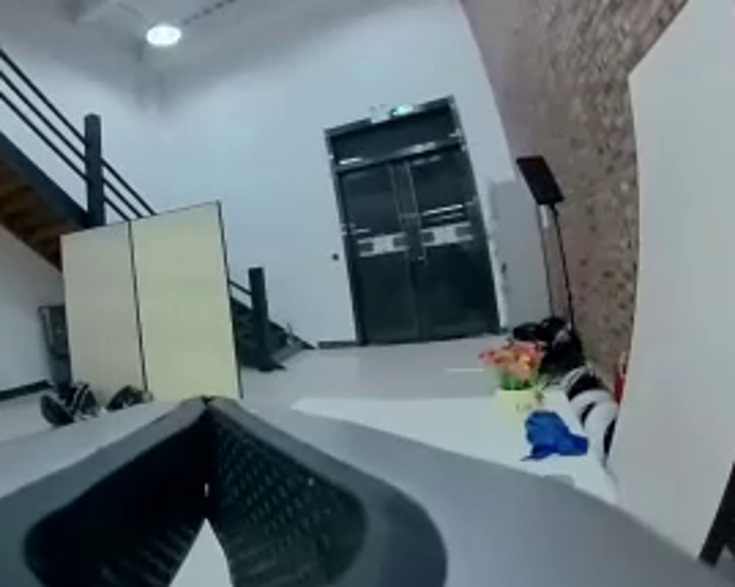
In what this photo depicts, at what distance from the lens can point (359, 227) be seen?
20.233 ft

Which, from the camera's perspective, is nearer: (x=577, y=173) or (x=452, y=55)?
(x=577, y=173)

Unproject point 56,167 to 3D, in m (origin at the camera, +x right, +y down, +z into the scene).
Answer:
(-3.823, -1.489, 3.996)

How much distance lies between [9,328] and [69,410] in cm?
188.9

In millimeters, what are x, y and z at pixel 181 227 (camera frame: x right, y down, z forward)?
(-1431, -489, 2992)

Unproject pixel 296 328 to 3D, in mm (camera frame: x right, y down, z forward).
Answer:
(-1048, 556, 6375)

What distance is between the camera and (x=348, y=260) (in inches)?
243.28

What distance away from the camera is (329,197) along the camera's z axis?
610.6cm

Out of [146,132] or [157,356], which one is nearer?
[157,356]

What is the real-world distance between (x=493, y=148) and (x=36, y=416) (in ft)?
20.718

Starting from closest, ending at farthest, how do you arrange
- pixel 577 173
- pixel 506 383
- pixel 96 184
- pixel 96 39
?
pixel 506 383 < pixel 577 173 < pixel 96 184 < pixel 96 39

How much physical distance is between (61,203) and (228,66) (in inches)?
162.73

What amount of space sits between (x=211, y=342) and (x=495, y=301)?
4097mm

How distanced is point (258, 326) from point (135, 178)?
10.362 ft

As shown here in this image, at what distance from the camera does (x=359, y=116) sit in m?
5.886

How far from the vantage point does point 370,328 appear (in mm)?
6288

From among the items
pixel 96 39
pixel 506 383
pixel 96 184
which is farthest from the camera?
pixel 96 39

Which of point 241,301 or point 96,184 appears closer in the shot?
point 96,184

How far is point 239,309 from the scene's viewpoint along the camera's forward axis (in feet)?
18.237

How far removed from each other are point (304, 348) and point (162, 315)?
340.5 cm

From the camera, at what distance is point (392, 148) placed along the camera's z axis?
5.942 m

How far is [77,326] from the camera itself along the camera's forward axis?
3.214 meters

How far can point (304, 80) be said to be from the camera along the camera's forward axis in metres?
5.924
